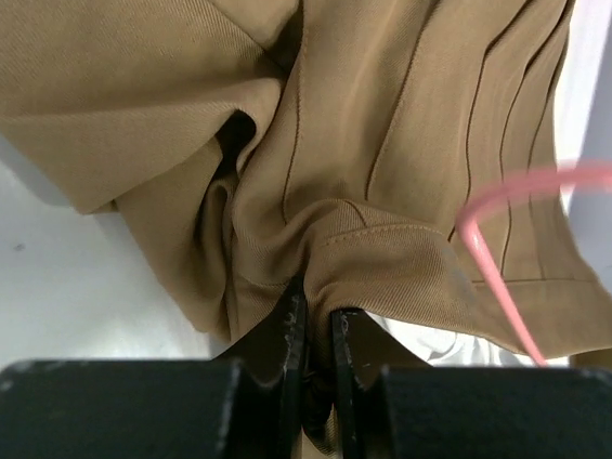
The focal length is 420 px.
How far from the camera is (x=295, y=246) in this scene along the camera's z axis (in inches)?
5.28

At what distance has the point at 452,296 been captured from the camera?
127mm

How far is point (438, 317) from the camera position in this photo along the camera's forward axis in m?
0.123

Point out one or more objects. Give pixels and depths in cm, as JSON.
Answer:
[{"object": "skirt", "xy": [407, 135], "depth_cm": 17.1}]

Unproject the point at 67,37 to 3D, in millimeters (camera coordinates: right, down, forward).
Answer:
(-55, -44, 99)

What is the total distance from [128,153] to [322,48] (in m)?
0.065

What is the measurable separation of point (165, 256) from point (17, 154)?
45 mm

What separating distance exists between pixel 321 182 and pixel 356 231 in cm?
2.7

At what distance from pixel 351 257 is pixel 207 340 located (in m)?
0.074

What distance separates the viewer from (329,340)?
0.091 meters

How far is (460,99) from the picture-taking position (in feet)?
0.614

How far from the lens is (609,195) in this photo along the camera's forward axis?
2.095 ft

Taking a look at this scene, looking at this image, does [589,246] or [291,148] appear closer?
[291,148]

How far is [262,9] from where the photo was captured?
0.395 feet

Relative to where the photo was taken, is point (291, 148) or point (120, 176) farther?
point (291, 148)

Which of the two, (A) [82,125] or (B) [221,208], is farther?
(B) [221,208]

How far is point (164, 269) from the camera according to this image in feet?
0.431

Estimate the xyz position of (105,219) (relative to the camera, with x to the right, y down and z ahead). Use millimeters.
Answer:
(-58, -3, 124)
